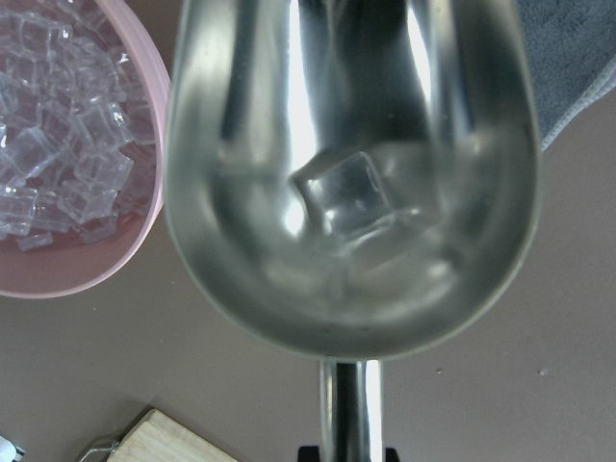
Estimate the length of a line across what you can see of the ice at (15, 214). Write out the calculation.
Real size ~ 2.9 cm
Opposite edges: (14, 233), (18, 187)
Size in pixels = sqrt((18 - 14)**2 + (233 - 187)**2) = 46 px
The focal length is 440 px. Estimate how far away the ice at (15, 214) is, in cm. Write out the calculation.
Distance from the camera = focal length * real size / size in pixels = 440 * 2.9 / 46 = 27.7 cm
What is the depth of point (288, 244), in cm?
10.2
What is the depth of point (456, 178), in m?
0.11
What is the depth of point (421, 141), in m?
0.11
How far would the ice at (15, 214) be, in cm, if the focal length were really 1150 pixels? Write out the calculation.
Distance from the camera = focal length * real size / size in pixels = 1150 * 2.9 / 46 = 72.5 cm
